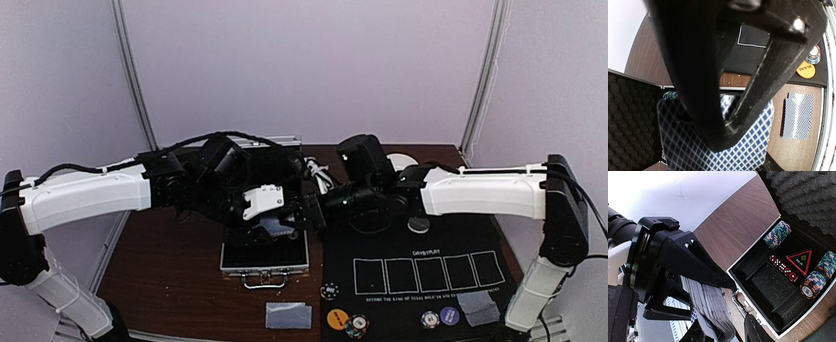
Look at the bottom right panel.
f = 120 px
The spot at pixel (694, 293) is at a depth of 0.08 meters.
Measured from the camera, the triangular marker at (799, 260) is 0.23 meters away.
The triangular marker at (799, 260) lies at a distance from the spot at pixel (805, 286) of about 0.07 meters.
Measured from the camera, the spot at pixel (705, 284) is 0.10 meters away.
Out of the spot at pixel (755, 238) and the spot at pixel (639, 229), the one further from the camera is the spot at pixel (755, 238).
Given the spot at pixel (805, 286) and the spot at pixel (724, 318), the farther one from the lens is the spot at pixel (805, 286).
